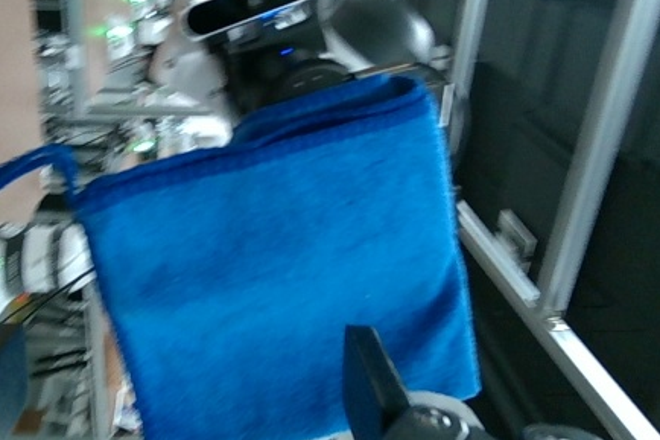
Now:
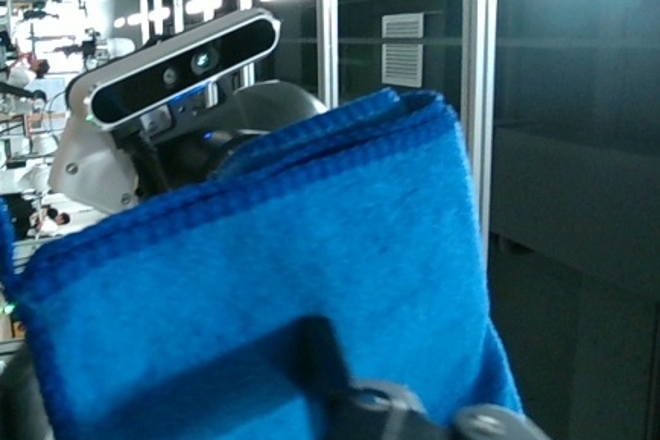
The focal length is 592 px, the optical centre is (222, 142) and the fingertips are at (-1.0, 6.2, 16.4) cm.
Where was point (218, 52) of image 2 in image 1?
out of view
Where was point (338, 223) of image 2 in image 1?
[313, 182]
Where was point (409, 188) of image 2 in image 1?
[378, 158]
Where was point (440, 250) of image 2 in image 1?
[403, 204]
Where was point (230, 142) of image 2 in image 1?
[305, 62]
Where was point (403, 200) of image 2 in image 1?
[372, 167]
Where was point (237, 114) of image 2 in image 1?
[320, 33]
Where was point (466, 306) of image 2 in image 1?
[426, 246]
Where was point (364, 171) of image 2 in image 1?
[338, 145]
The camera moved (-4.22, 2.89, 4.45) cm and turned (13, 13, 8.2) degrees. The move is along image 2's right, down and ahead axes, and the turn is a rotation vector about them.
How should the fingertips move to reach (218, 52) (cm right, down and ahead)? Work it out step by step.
In image 1: out of view, so can't triangulate
Estimated depth ≈ 31.6 cm
Right of the camera = (x - centre x) * depth / focal length = (218 - 222) * 31.6 / 592 = -0.2 cm
Down from the camera = (y - centre y) * depth / focal length = (52 - 142) * 31.6 / 592 = -4.8 cm
From the fingertips = (right, down, depth) - fingertips = (-0.2, -4.8, 31.6) - (-1.0, 6.2, 16.4) = (0.8, -11.0, 15.2) cm
Would the fingertips close on that exact spot? no
